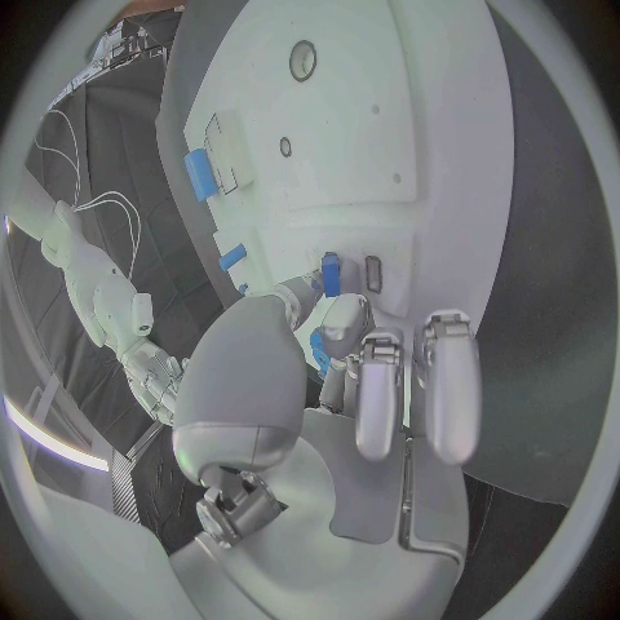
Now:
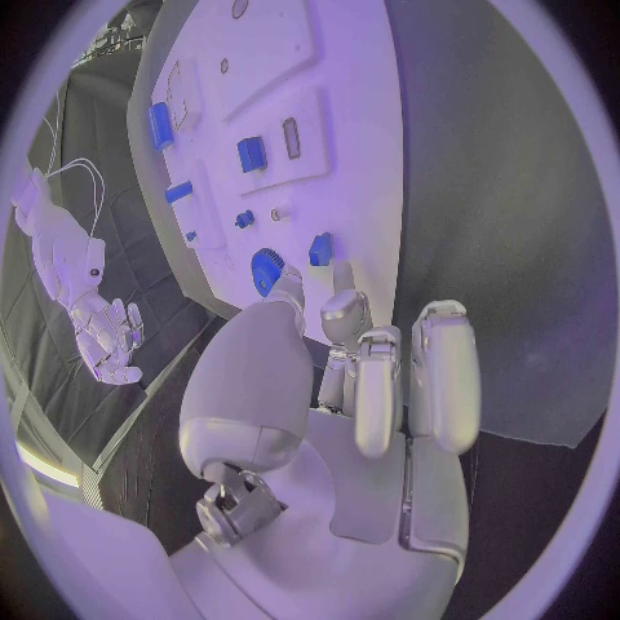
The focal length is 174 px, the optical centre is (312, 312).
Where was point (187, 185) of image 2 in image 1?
[240, 249]
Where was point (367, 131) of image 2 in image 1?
[449, 294]
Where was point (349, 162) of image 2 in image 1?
[425, 311]
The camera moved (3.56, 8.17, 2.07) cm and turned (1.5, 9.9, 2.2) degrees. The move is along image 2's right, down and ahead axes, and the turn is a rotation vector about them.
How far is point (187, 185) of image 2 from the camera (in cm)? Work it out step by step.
Same point in image 1: (240, 249)
Lens distortion: too large to triangulate
Depth: about 17.8 cm
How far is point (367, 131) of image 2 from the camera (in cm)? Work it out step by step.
Same point in image 1: (449, 294)
Lens distortion: too large to triangulate
Depth: about 8.3 cm
